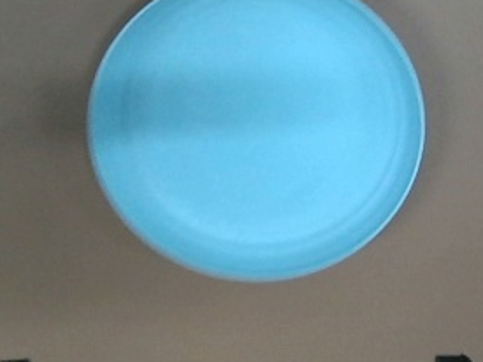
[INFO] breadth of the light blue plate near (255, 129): 20.1 centimeters.
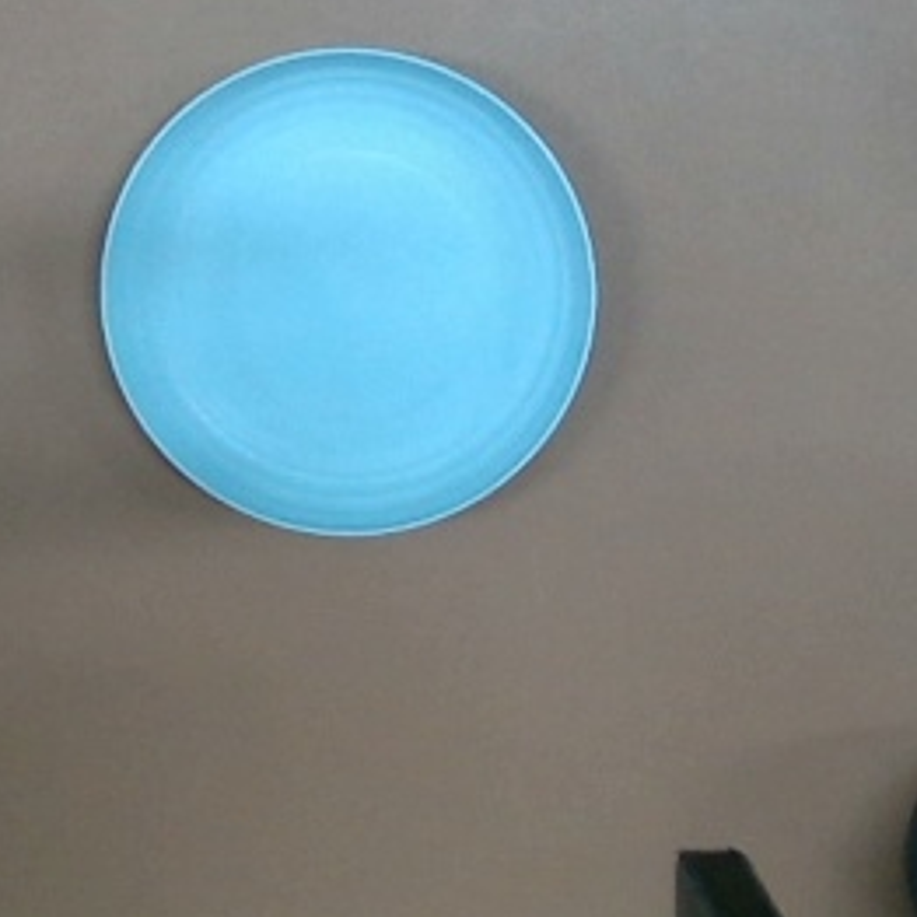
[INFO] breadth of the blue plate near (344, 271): 20.3 centimeters.
